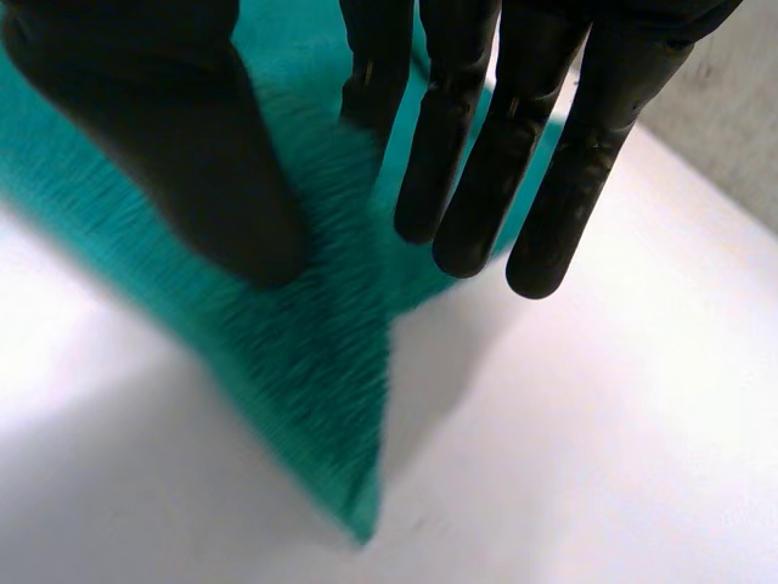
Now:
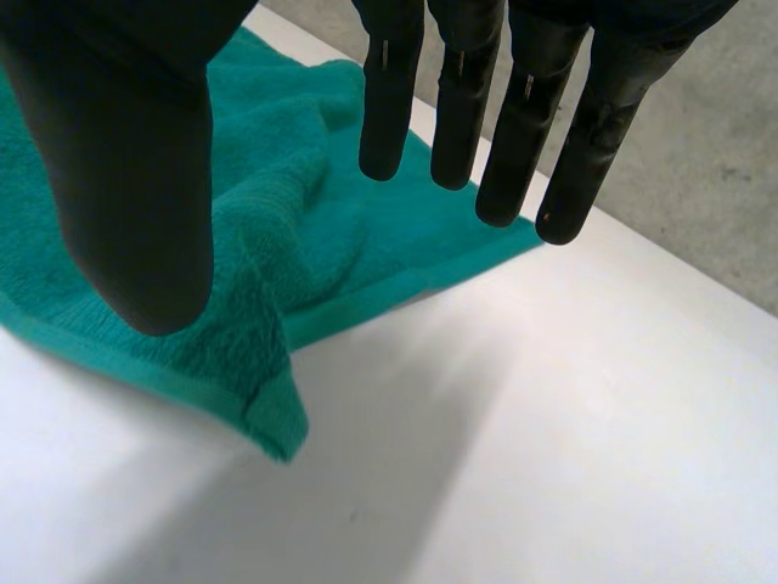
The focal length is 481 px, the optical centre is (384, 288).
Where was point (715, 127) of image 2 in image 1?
out of view
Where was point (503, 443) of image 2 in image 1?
[601, 467]
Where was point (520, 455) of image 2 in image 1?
[619, 486]
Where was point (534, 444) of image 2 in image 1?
[636, 475]
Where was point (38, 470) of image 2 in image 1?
[56, 401]
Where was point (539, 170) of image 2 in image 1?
[662, 149]
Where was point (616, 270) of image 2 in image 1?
[744, 279]
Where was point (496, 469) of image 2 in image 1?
[589, 498]
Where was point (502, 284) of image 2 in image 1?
[616, 272]
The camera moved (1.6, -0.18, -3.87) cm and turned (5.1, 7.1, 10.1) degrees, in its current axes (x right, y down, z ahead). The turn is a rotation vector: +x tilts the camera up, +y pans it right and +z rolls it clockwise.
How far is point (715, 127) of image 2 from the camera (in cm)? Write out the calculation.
In image 1: out of view, so can't triangulate
Estimated depth ~ 52.0 cm
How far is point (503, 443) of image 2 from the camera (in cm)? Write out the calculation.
In image 1: (601, 467)
Lens distortion: small
With the camera's turn undone = (601, 467) rotated by (-5.1, -7.1, -10.1) degrees = (569, 471)
Disparity in x = 569 - 503 = 66 px
Pixels from centre = 569 - 384 = 185 px
Depth = (focal length * move right - pixels from centre * move ahead) / disparity = (481 * 1.6 - 185 * (-3.87)) / 66 = (769.6 - (-715.95)) / 66 = 1485.55 / 66 = 22.5 cm
